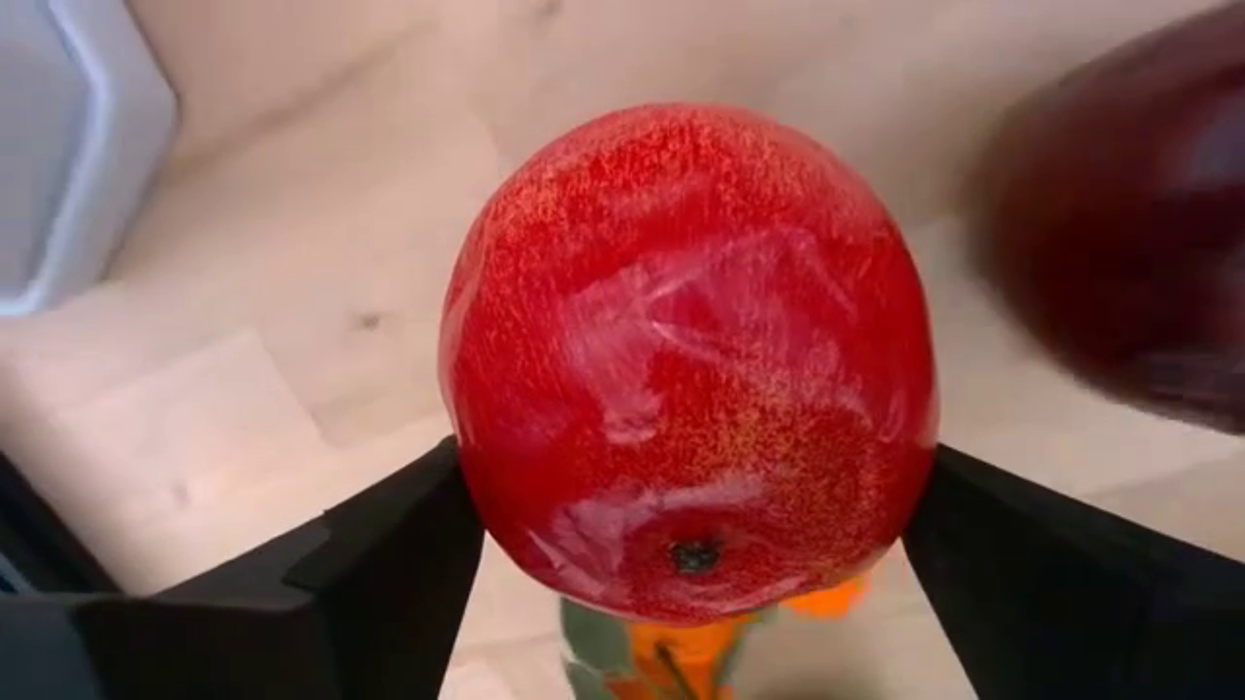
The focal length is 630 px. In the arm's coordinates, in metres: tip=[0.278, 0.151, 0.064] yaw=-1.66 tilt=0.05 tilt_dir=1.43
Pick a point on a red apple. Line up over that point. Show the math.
Red apple: at (691, 360)
Going straight down, the gripper lands at: (685, 465)
Error right in the picture ≈ -0.002 m
Error up in the picture ≈ 0.031 m
Picture right, in the arm's axes = (cos(yaw), sin(yaw)) = (cos(-1.66), sin(-1.66)) = (-0.089, -0.996)
Picture up, in the arm's axes = (-sin(yaw), cos(yaw)) = (0.996, -0.089)
Move = error right × picture right + error up × picture up = -0.002 × (-0.089, -0.996) + 0.031 × (0.996, -0.089) = (0.031, -0.001) m
Target = tip + move = (0.278, 0.151) + (0.031, -0.001) = (0.309, 0.150) m
Distance to move = √(0.031² + (-0.001)²) = 0.031 m
Already lined up (within 0.02 m)? 0.031 ≥ 0.02, so no
